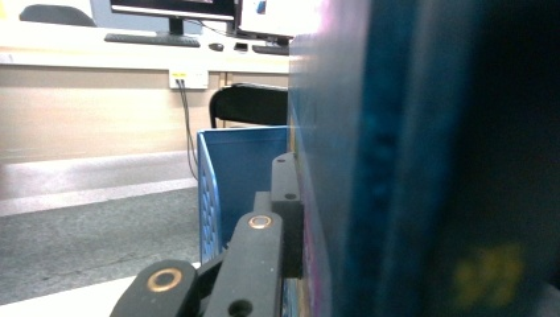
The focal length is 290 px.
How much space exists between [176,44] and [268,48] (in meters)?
0.519

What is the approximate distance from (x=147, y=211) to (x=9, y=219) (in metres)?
0.581

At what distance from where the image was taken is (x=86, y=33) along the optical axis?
4.708ft

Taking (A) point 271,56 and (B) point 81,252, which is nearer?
(B) point 81,252

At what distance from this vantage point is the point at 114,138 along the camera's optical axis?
1.385 metres

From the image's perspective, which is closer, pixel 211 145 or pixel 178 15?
pixel 211 145

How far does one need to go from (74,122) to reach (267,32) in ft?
3.728

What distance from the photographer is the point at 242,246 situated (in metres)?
0.070

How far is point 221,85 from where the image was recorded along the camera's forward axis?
4.730ft

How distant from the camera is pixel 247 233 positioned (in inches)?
2.94

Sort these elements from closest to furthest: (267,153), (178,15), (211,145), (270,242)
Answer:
1. (270,242)
2. (211,145)
3. (267,153)
4. (178,15)

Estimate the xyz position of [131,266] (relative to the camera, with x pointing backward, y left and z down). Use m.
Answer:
(-1.198, 0.627, 0.453)

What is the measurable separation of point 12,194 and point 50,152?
40.0 cm

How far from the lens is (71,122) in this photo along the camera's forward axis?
1.275 meters

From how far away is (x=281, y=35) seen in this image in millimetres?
1784

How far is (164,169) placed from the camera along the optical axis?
180.1 centimetres

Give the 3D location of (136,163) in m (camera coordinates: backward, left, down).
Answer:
(-1.826, 0.919, 0.029)
